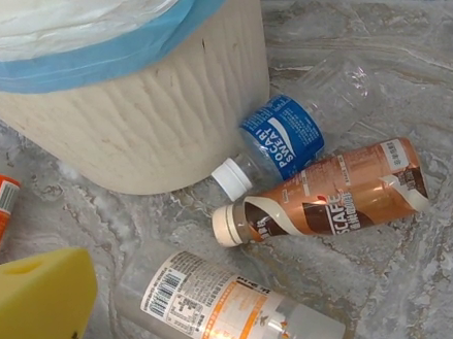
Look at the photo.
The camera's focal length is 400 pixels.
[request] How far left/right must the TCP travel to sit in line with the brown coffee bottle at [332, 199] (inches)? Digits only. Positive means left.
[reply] -1.3
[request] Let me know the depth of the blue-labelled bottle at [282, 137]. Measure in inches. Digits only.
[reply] 12.4
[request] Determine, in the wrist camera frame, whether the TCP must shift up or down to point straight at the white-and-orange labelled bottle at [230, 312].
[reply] down
